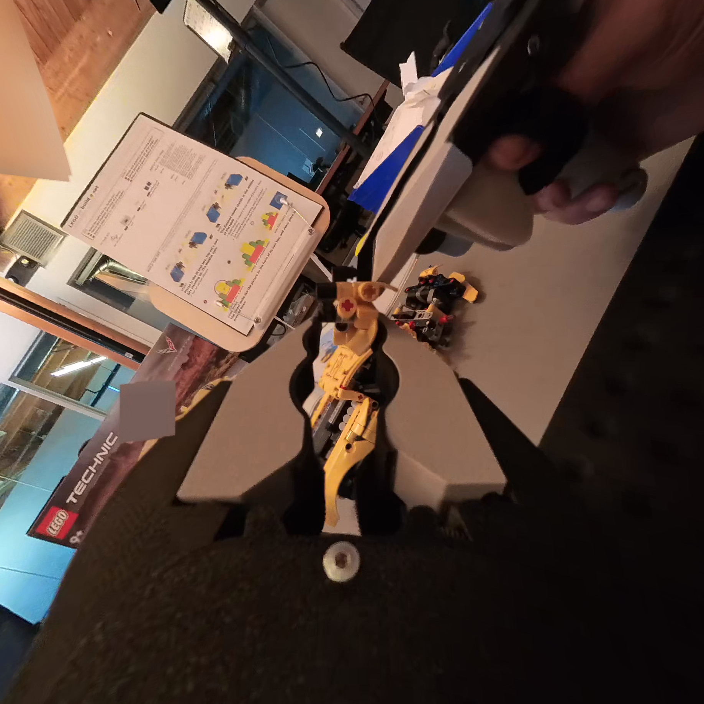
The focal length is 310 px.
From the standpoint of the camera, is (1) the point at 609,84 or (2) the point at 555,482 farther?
(1) the point at 609,84

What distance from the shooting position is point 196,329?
0.57m

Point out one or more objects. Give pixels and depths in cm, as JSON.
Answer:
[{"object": "partly built car", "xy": [432, 307], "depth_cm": 29.2}, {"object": "grey table", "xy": [539, 357], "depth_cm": 20.1}, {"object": "instruction sheet", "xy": [197, 222], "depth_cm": 58.3}]

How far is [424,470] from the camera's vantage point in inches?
2.69

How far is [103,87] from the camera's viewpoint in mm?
3036

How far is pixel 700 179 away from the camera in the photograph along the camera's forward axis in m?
0.15

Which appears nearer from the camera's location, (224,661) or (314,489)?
(224,661)

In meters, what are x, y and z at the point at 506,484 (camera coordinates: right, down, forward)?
(0.033, 0.028, 0.066)

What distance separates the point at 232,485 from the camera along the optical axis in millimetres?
65

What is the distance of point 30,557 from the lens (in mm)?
3482

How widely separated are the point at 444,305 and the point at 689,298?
0.599 feet

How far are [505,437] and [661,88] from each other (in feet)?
0.55

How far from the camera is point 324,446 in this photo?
0.33 metres

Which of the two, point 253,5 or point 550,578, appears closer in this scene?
point 550,578

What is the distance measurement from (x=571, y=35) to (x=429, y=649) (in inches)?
7.20

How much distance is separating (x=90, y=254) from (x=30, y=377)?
151.4cm

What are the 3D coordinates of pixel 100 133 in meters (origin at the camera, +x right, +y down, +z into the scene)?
(-2.550, -2.225, 3.086)

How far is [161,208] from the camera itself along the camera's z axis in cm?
59.0
